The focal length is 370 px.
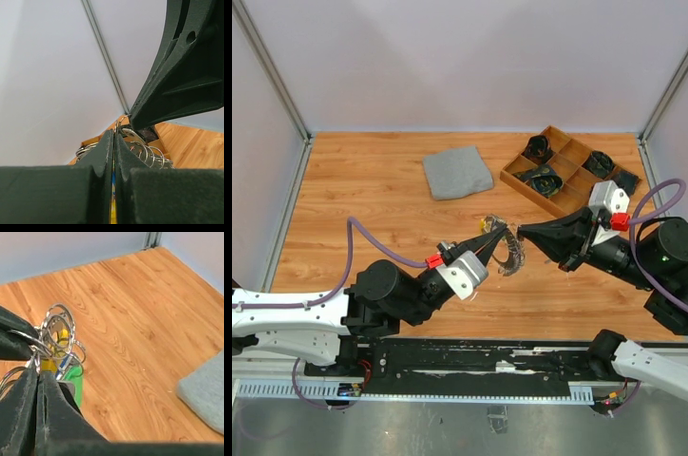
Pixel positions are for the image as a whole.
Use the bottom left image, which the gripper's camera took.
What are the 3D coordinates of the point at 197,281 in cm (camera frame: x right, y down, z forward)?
(21.0, -15.8, 96.2)

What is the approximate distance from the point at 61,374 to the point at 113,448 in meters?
0.139

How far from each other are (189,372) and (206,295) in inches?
10.23

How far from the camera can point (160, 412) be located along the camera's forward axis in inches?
26.27

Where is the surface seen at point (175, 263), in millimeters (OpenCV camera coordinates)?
(165, -212, 1009)

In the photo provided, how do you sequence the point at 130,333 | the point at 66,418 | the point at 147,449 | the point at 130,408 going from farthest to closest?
the point at 130,333 → the point at 130,408 → the point at 66,418 → the point at 147,449

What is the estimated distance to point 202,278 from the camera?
3.215 ft

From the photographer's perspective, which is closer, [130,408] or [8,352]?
[8,352]

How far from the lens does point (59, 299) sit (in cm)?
84.9

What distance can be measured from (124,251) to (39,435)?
1042 millimetres

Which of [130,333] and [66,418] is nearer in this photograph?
[66,418]

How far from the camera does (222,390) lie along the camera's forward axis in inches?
27.15

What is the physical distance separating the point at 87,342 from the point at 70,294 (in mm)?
159

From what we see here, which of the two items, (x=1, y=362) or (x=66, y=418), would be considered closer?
(x=66, y=418)

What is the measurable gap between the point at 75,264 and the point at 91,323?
0.280m

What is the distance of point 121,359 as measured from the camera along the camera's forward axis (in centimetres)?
74.3

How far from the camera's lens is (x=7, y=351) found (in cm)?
15.6

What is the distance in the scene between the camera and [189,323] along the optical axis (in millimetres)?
844

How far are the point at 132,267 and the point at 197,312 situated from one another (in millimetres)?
211

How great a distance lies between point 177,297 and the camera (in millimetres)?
907

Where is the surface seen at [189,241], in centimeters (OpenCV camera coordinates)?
(19.8, -26.7, 99.8)

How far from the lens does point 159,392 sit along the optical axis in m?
0.698

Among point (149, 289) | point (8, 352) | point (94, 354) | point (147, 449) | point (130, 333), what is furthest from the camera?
point (149, 289)
